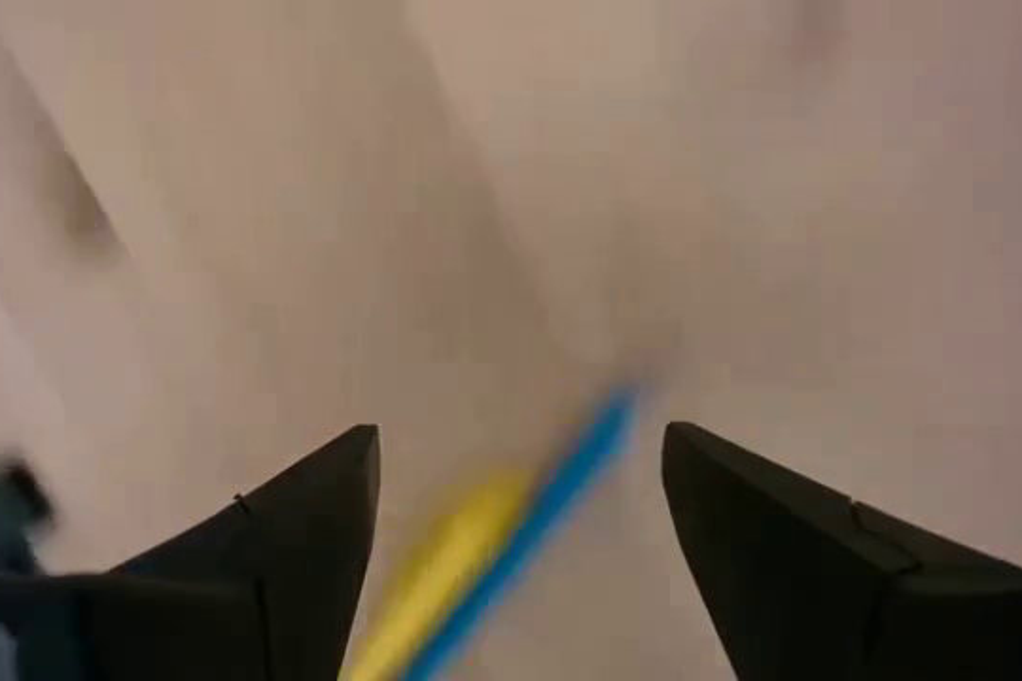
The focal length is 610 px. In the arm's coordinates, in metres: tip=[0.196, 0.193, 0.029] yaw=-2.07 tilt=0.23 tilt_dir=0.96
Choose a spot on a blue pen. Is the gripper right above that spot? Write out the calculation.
Blue pen: at (602, 437)
Going straight down, the gripper lands at: (542, 372)
Error right in the picture: about 0.015 m
Error up in the picture: about -0.015 m
Picture right, in the arm's axes = (cos(yaw), sin(yaw)) = (cos(-2.07), sin(-2.07)) = (-0.479, -0.878)
Picture up, in the arm's axes = (-sin(yaw), cos(yaw)) = (0.878, -0.479)
Move = error right * picture right + error up * picture up = 0.015 * (-0.479, -0.878) + (-0.015) * (0.878, -0.479) = (-0.020, -0.006) m
Target = tip + move = (0.196, 0.193) + (-0.020, -0.006) = (0.176, 0.187) m
Length of the move = sqrt((-0.020)^2 + (-0.006)^2) = 0.021 m
Lined up (within 0.02 m)? 0.021 >= 0.02, so no
